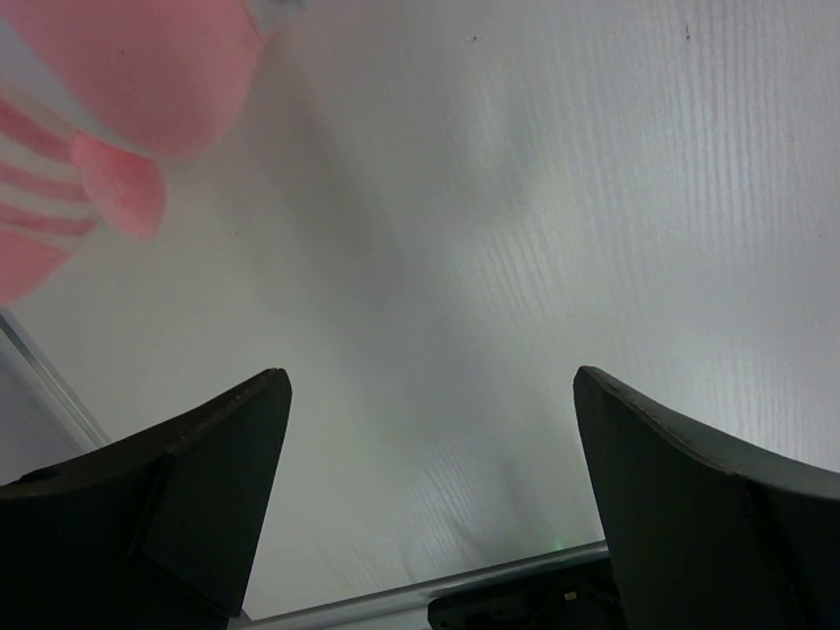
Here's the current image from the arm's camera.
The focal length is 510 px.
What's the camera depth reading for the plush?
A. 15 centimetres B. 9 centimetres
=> A
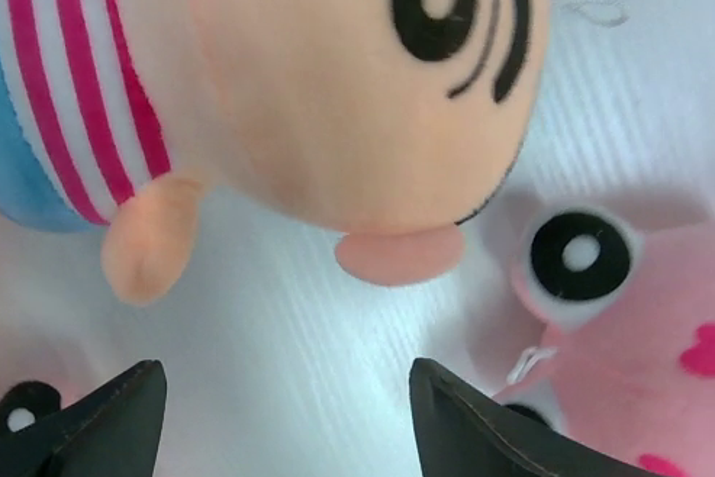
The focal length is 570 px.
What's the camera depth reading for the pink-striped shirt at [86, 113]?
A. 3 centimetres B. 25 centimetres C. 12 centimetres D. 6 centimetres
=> C
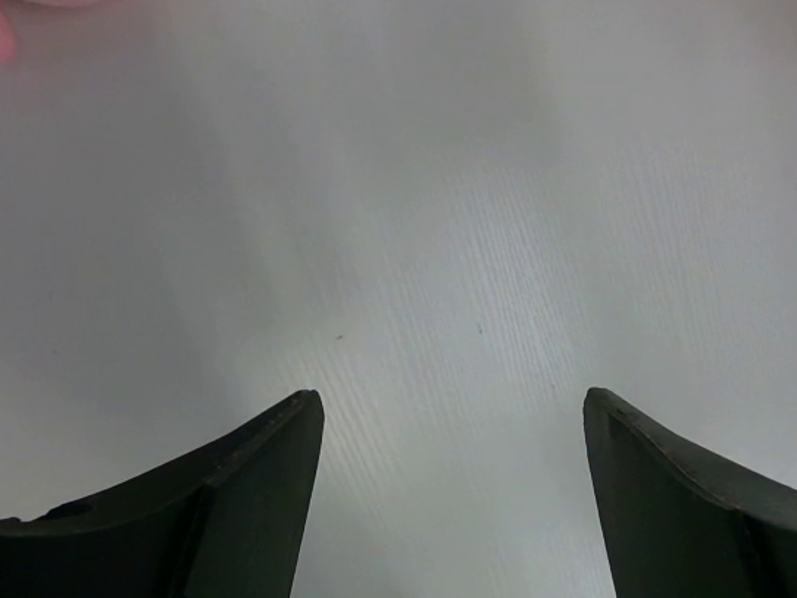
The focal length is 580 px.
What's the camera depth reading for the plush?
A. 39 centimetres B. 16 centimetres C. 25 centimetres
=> C
